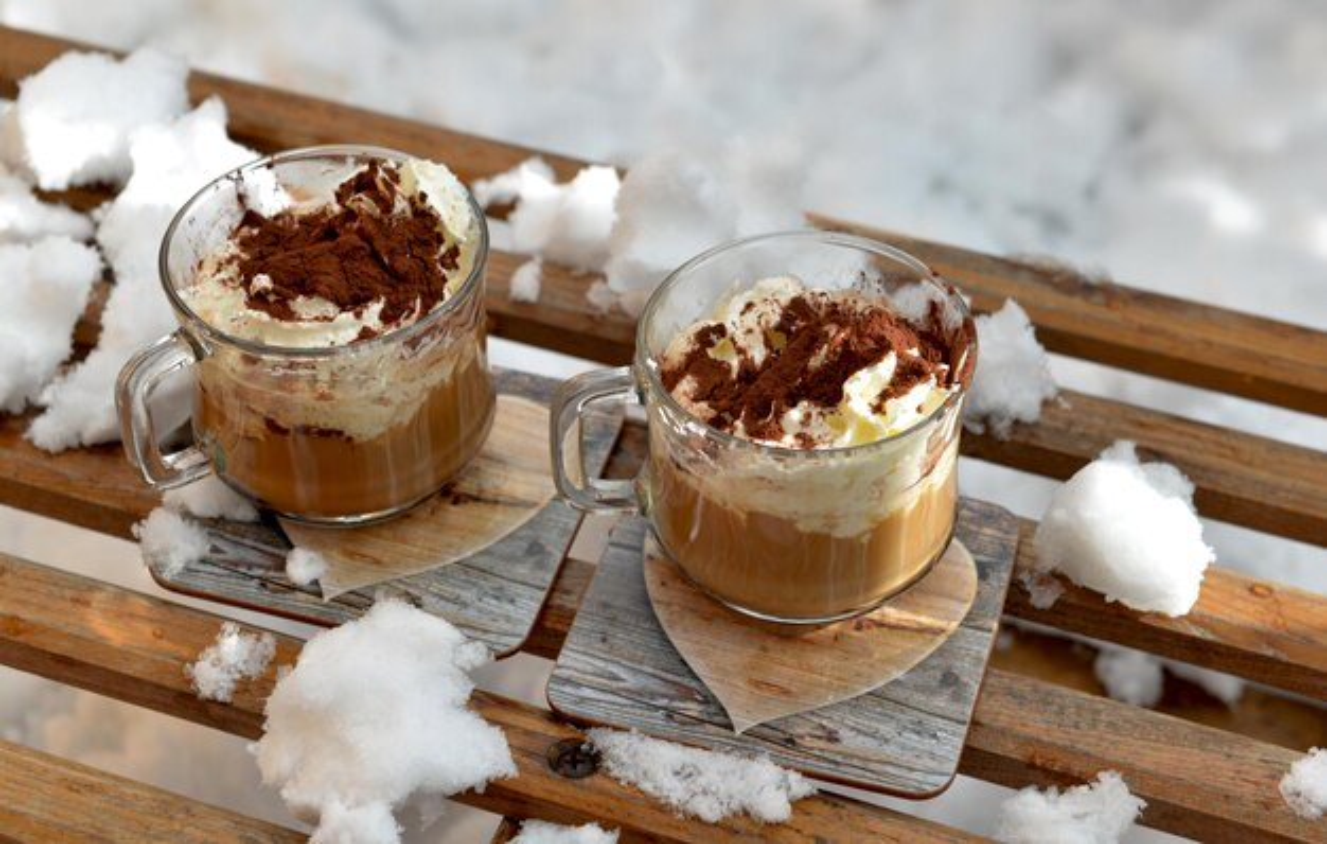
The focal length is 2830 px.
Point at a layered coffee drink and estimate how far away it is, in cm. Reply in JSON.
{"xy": [344, 342], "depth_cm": 69.3}
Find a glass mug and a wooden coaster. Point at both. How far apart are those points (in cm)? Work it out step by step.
Glass mug: pixel (776, 490), depth ~ 66.3 cm
Wooden coaster: pixel (806, 743), depth ~ 68.3 cm
Offset in the image plane ~ 6.2 cm
Depth offset = 68.3 - 66.3 = 2.0 cm
Distance = sqrt(offset in the image plane**2 + depth offset**2) = sqrt(6.2**2 + 2.0**2) = 6.5 cm
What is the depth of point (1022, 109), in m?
1.038
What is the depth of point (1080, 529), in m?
0.722
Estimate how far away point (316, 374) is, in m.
0.691
